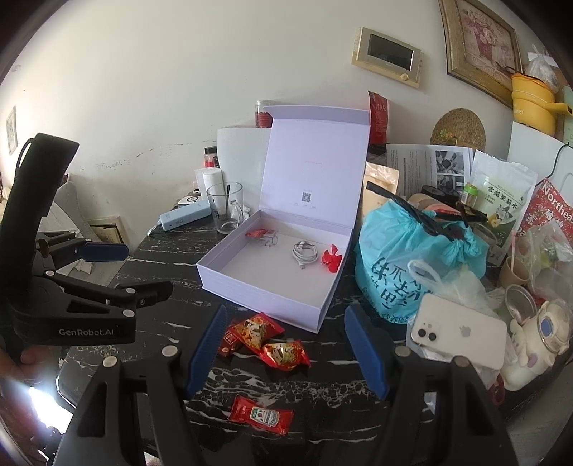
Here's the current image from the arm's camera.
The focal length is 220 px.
What's the straight distance from the white phone near column 460, row 333 over to the ketchup sachet near column 260, row 415? Report lengths in cm. Just the number. -> 25.4
What's the straight distance from point column 290, row 79 over to the black marble table near column 322, row 412? Report lengths in cm. Just the number. -> 79.9
What's the straight distance from point column 350, row 116 over to point column 228, row 356? Report lengths in cm. Just the number. -> 47.8
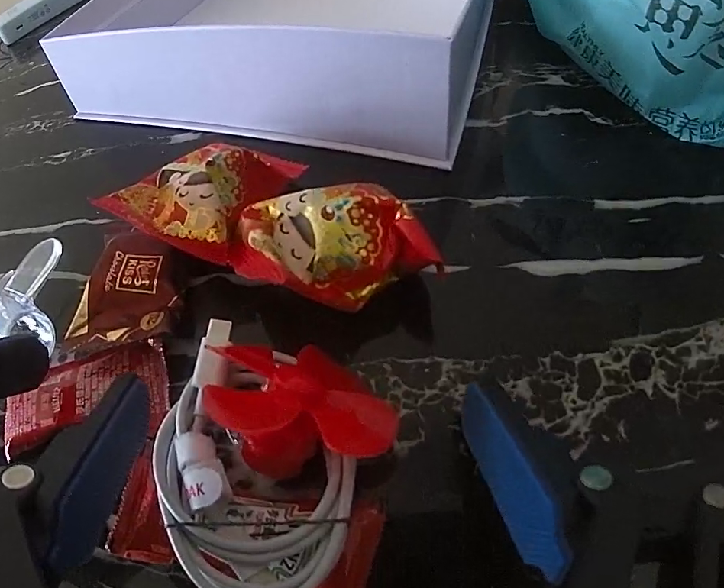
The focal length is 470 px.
What's the straight distance from the red toy fan near column 301, row 415 over to the dark chocolate wrapper near column 133, row 285? Report lengths in cm. Just the number. -> 8.2
What's the straight distance from point column 517, row 554 over to the open white box near column 278, row 98? Report lengths in cm. Just the number. -> 18.6
What's the straight distance from point column 241, row 313 over to point column 642, row 295? Report lengths in cm. Just the number. -> 14.3
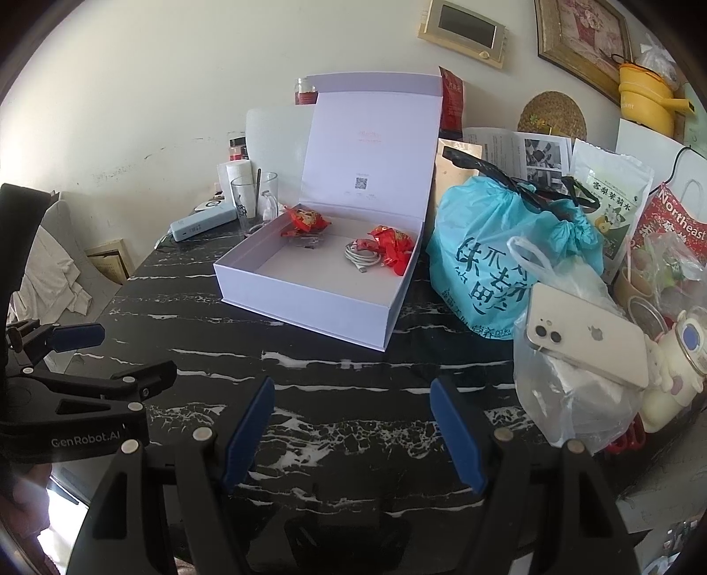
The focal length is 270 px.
What's the straight distance from point column 535, row 402 over to point column 489, row 187? Report lengths in cm. Just the number. -> 22.1
What's the straight distance from point column 214, row 275 over to point column 424, row 354? Report lengths in cm. Just the number. -> 32.9
What's the straight distance from point column 322, row 127 over to point column 197, row 131? Report lengths in cm. Just the number. -> 44.6
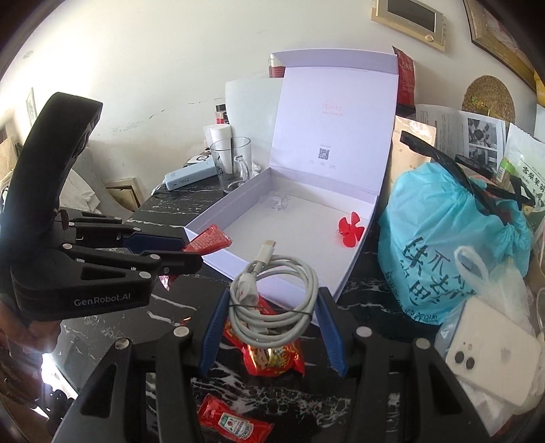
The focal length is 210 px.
What's the straight distance from the packet near column 207, row 240 over to the red plastic propeller near column 349, row 231? Report lengths in cm. Just the number. -> 21.7
What's the straight distance from the box near column 318, row 244 over to point column 300, row 235? Report lengths in cm. Just the number. -> 3.3
What's the straight distance from point column 370, row 124 over to point column 190, row 338? Report lengths in cm. Just the number. -> 36.6
